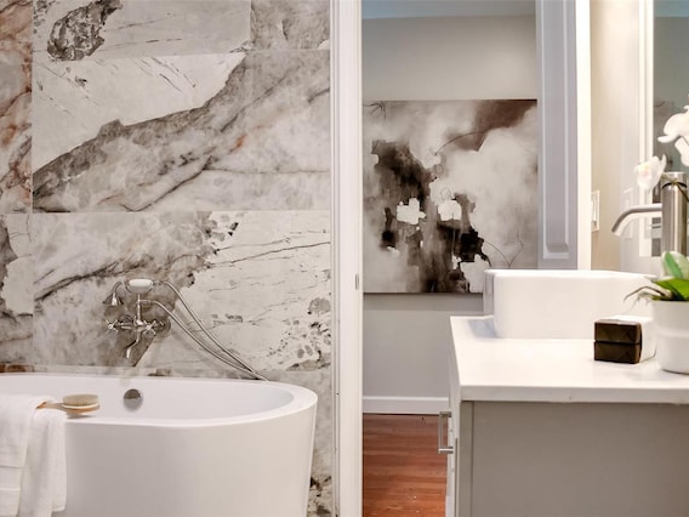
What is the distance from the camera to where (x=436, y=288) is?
161 inches

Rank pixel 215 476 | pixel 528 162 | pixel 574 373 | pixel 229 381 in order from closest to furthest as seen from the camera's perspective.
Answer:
pixel 574 373, pixel 215 476, pixel 229 381, pixel 528 162

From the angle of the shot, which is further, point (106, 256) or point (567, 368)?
point (106, 256)

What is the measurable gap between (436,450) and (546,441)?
282 centimetres

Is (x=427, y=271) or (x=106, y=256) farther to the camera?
(x=427, y=271)

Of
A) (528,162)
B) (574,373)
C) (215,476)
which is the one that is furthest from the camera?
(528,162)

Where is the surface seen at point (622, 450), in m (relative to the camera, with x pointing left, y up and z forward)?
(-0.30, -0.21, 0.69)

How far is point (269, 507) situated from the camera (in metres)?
1.82

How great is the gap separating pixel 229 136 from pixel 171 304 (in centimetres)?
66

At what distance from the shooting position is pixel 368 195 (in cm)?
412

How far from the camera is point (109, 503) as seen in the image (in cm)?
173

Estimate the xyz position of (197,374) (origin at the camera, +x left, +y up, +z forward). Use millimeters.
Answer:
(553, -434, 2378)

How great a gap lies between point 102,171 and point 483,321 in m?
1.61

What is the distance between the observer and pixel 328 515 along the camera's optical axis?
90.2 inches

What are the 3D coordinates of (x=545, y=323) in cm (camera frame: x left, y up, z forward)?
(-36, -12, 114)

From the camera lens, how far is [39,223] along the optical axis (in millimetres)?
2438

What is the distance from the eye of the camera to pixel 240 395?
2233mm

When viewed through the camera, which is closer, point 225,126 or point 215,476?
point 215,476

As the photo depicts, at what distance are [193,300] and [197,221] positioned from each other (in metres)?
0.29

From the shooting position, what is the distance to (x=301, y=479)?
1961 mm

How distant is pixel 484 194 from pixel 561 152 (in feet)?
6.29

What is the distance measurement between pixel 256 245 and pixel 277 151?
1.16ft

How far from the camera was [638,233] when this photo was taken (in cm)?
159
